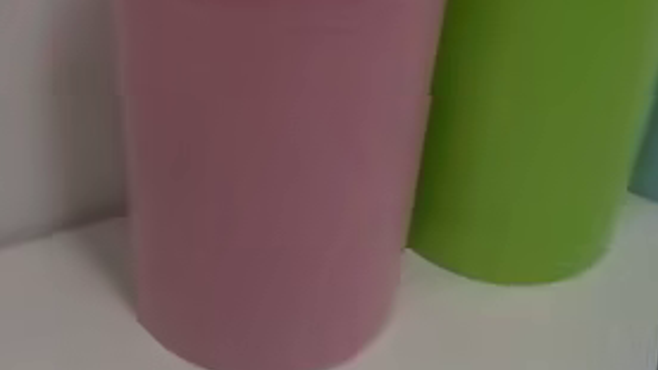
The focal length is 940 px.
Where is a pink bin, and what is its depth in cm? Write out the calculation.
Position in the image: (272, 161)
Edge pixels: (125, 118), (425, 118)
Apparent size = 425 - 125 = 300 px
Real size ~ 14.3 cm
Depth = focal length * real size / apparent size = 940 * 14.3 / 300 = 44.8 cm
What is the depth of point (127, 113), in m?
0.443
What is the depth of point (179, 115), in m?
0.411
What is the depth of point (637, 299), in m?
0.547
